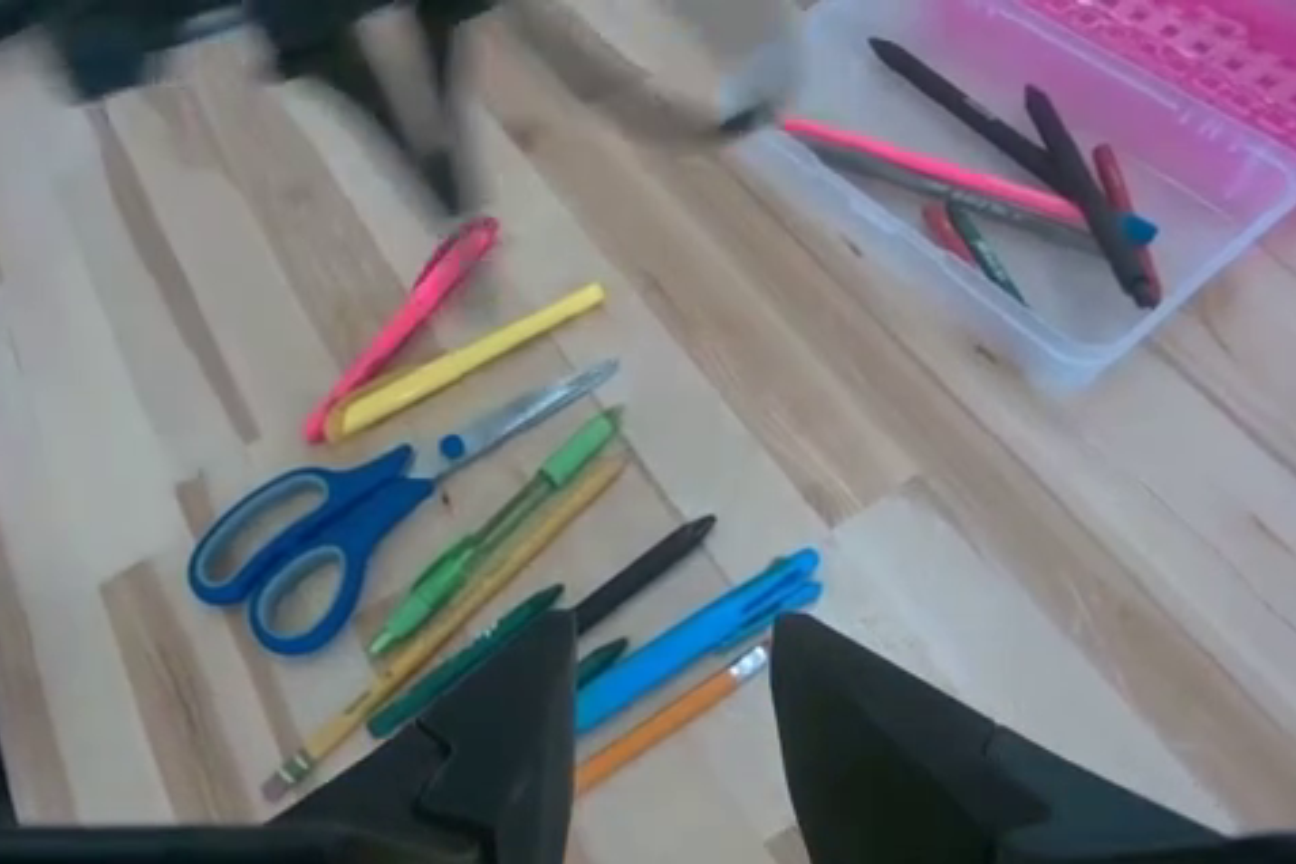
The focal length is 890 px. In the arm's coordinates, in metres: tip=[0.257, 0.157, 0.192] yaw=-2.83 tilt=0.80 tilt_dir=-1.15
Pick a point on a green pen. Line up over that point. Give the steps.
Green pen: pixel (455, 569)
Where the gripper would land: (692, 811)
Error right in the image ≈ -0.089 m
Error up in the image ≈ 0.090 m
Image right, in the arm's axes = (cos(yaw), sin(yaw)) = (cos(-2.83), sin(-2.83)) = (-0.952, -0.307)
Image up, in the arm's axes = (-sin(yaw), cos(yaw)) = (0.307, -0.952)
Move = error right × image right + error up × image up = -0.089 × (-0.952, -0.307) + 0.090 × (0.307, -0.952) = (0.112, -0.058) m
Goal = tip + move = (0.257, 0.157) + (0.112, -0.058) = (0.369, 0.099) m
Distance to move = √(0.112² + (-0.058)²) = 0.126 m
Lined up before the move (within 0.02 m)? 0.126 ≥ 0.02, so no
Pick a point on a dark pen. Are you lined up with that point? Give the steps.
Dark pen: pixel (1074, 186)
Where the gripper would land: (692, 811)
Error right in the image ≈ 0.177 m
Error up in the image ≈ 0.255 m
Image right, in the arm's axes = (cos(yaw), sin(yaw)) = (cos(-2.83), sin(-2.83)) = (-0.952, -0.307)
Image up, in the arm's axes = (-sin(yaw), cos(yaw)) = (0.307, -0.952)
Move = error right × image right + error up × image up = 0.177 × (-0.952, -0.307) + 0.255 × (0.307, -0.952) = (-0.090, -0.297) m
Goal = tip + move = (0.257, 0.157) + (-0.090, -0.297) = (0.167, -0.140) m
Distance to move = √((-0.090)² + (-0.297)²) = 0.310 m
Lined up (within 0.02 m)? 0.310 ≥ 0.02, so no
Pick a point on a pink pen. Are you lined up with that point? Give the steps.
Pink pen: pixel (460, 254)
Where the gripper would land: (692, 811)
Error right in the image ≈ -0.099 m
Error up in the image ≈ 0.250 m
Image right, in the arm's axes = (cos(yaw), sin(yaw)) = (cos(-2.83), sin(-2.83)) = (-0.952, -0.307)
Image up, in the arm's axes = (-sin(yaw), cos(yaw)) = (0.307, -0.952)
Move = error right × image right + error up × image up = -0.099 × (-0.952, -0.307) + 0.250 × (0.307, -0.952) = (0.171, -0.208) m
Goal = tip + move = (0.257, 0.157) + (0.171, -0.208) = (0.428, -0.051) m
Distance to move = √(0.171² + (-0.208)²) = 0.269 m
Lined up (within 0.02 m)? 0.269 ≥ 0.02, so no
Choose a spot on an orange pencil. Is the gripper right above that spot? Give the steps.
Orange pencil: pixel (707, 694)
Where the gripper would land: (692, 811)
Error right in the image ≈ 0.008 m
Error up in the image ≈ 0.040 m
Image right, in the arm's axes = (cos(yaw), sin(yaw)) = (cos(-2.83), sin(-2.83)) = (-0.952, -0.307)
Image up, in the arm's axes = (-sin(yaw), cos(yaw)) = (0.307, -0.952)
Move = error right × image right + error up × image up = 0.008 × (-0.952, -0.307) + 0.040 × (0.307, -0.952) = (0.005, -0.041) m
Goal = tip + move = (0.257, 0.157) + (0.005, -0.041) = (0.262, 0.116) m
Distance to move = √(0.005² + (-0.041)²) = 0.041 m
Lined up (within 0.02 m)? 0.041 ≥ 0.02, so no
